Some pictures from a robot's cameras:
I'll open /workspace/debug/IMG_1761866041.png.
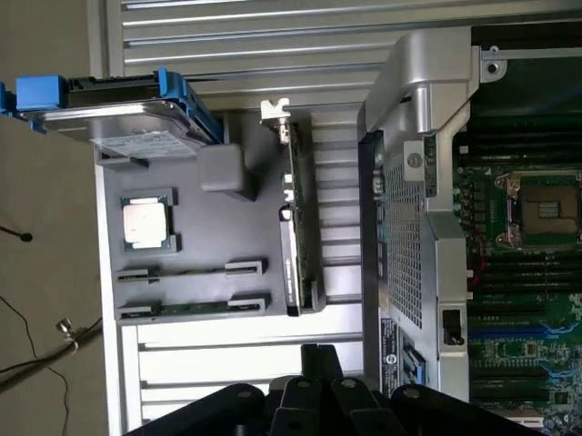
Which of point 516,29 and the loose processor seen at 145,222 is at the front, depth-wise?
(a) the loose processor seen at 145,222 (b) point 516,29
(b)
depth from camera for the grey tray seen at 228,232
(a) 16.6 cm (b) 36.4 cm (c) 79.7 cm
(b)
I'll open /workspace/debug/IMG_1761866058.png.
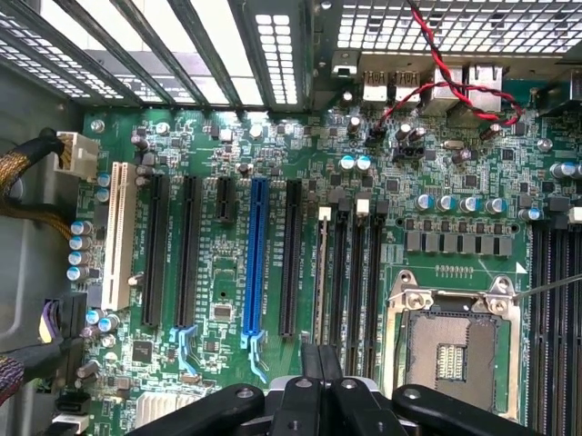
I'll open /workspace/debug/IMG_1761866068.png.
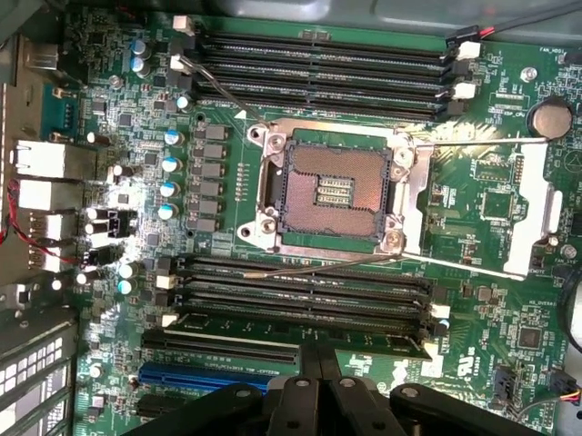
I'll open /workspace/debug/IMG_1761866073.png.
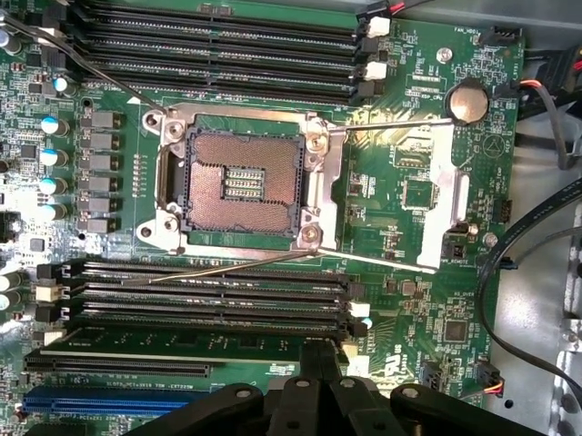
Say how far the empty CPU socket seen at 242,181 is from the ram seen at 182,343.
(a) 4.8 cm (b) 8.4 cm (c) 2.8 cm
(b)
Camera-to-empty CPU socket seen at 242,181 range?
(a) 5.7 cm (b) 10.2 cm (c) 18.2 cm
(c)
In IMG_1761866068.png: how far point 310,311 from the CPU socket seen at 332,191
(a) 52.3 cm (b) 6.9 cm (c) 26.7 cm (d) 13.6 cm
(b)
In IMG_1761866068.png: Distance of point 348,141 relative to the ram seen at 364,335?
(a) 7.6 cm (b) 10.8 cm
(b)
